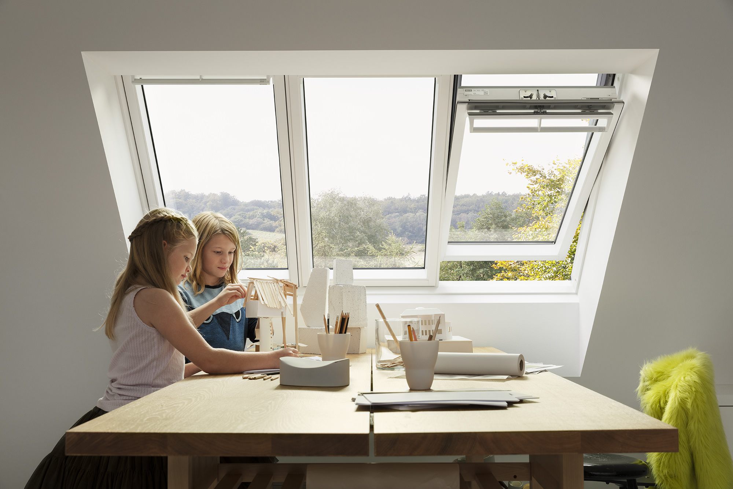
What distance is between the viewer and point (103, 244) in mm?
2490

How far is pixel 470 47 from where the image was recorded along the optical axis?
2131 mm

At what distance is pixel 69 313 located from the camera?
2549 millimetres

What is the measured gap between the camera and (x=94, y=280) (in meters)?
2.54

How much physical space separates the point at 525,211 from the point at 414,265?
735 millimetres

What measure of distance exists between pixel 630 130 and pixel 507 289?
111cm

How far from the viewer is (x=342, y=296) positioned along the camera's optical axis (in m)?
2.33

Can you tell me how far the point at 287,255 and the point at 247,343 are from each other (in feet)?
1.84

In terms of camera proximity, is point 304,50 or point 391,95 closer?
point 304,50

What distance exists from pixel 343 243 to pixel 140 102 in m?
1.34

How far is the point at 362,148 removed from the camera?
9.31 feet

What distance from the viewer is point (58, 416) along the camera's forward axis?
105 inches

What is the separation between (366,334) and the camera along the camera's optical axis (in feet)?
8.79

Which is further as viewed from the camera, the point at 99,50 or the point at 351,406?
the point at 99,50

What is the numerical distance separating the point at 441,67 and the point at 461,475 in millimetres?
1715

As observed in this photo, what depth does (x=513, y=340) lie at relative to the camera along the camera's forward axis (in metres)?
2.92

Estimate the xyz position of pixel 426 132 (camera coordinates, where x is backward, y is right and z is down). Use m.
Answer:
(-2.75, 0.33, -0.61)

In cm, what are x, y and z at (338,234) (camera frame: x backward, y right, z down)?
(-301, -17, -6)

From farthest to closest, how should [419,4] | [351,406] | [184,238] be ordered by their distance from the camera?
[419,4], [184,238], [351,406]

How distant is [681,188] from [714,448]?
49.0 inches

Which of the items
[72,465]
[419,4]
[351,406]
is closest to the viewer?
[351,406]

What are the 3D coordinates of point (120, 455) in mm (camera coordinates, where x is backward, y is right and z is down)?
(-955, -465, 399)

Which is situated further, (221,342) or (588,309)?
(588,309)
